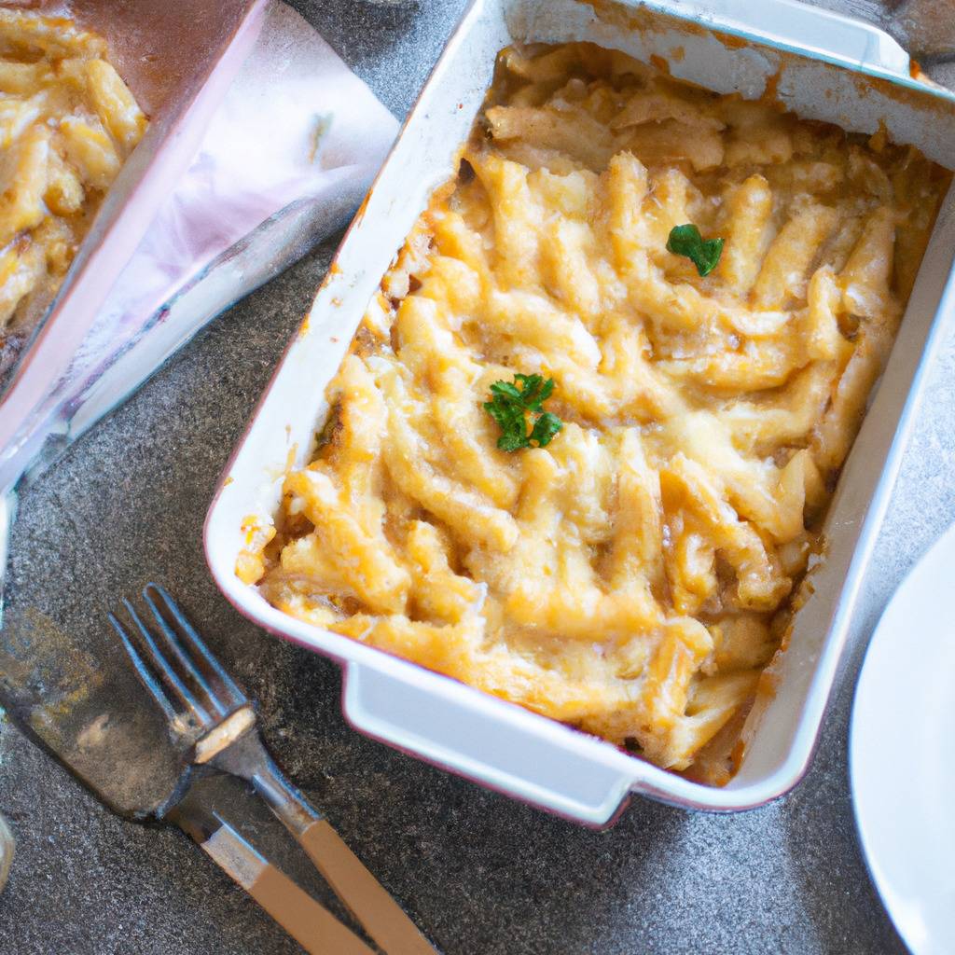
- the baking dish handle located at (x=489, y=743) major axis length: 9.6 cm
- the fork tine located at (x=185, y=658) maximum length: 5.4 cm
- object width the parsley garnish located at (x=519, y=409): 2.4 cm
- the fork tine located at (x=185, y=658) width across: 0.5 cm
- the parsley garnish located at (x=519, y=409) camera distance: 50.7 cm
